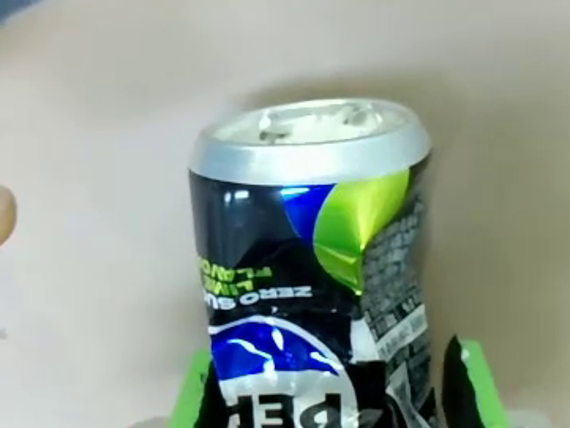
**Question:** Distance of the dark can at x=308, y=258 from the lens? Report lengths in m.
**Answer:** around 0.107 m

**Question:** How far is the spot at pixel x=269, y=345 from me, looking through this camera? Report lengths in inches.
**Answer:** around 4.5 in

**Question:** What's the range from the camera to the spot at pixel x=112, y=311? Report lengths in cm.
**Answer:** around 17.0 cm

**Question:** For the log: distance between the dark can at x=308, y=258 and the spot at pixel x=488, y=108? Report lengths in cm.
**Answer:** around 6.5 cm

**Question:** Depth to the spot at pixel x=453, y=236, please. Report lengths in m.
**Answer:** around 0.147 m

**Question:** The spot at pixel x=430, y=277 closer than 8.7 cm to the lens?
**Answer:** no

